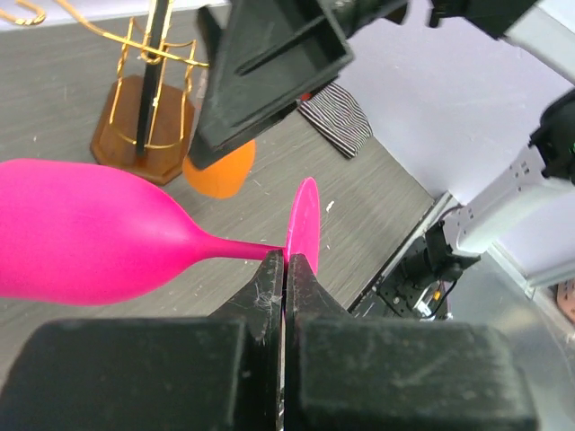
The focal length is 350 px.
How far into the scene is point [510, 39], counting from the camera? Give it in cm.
26.9cm

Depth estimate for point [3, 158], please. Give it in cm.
46.3cm

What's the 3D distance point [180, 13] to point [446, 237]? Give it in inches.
28.6in

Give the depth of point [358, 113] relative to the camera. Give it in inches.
33.2in

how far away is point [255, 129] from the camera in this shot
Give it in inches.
10.3in

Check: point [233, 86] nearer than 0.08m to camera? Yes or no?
no

